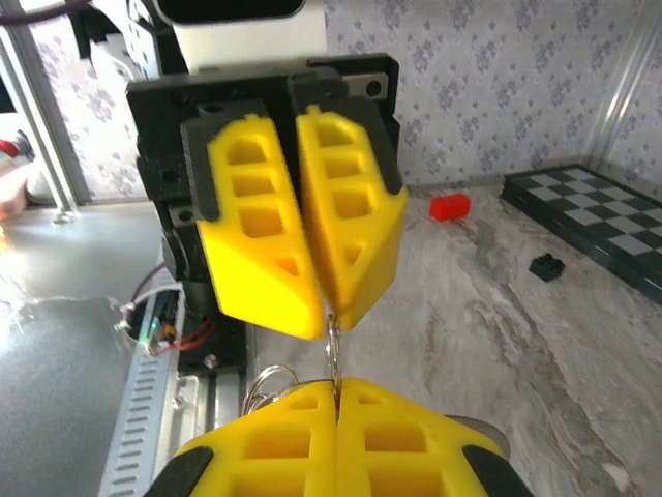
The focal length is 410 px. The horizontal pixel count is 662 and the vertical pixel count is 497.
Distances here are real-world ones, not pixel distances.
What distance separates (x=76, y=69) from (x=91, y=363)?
443 millimetres

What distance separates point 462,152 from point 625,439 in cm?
56.7

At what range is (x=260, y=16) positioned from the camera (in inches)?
5.10

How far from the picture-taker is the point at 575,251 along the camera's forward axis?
0.607 metres

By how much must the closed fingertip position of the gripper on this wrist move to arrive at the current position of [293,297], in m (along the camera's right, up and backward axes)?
(-0.010, 0.024, -0.003)

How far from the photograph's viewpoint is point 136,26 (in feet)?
0.841

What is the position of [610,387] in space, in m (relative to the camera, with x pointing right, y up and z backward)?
(0.284, -0.142, -0.408)

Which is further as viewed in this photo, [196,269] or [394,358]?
[394,358]

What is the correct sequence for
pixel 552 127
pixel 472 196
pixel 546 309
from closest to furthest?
pixel 546 309 → pixel 472 196 → pixel 552 127

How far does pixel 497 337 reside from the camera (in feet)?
1.519

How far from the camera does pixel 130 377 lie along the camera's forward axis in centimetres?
41.1

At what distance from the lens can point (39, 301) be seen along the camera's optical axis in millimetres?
493

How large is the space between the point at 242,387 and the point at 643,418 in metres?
0.386

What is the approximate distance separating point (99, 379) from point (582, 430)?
1.545 feet

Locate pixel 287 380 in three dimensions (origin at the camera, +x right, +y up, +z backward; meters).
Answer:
(-0.046, -0.134, -0.411)

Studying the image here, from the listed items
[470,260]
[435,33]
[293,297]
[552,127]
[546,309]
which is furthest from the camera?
[552,127]

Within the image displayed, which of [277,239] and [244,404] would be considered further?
[244,404]

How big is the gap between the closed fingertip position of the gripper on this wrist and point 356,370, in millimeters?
341

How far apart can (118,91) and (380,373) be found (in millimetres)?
408

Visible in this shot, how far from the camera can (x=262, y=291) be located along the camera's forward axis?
102 mm

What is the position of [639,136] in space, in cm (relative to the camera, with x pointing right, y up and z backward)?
(58.6, 21.5, -76.3)

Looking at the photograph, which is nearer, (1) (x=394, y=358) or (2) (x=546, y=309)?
(1) (x=394, y=358)

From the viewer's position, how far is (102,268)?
0.549 metres

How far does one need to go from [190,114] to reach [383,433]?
115mm

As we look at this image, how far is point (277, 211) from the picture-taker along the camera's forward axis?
107 mm

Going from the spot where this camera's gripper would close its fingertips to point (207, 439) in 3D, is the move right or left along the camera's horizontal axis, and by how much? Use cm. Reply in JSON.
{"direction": "left", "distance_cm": 2.2}

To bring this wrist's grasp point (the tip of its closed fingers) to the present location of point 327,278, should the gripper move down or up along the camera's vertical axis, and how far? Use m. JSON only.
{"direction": "up", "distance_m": 0.028}
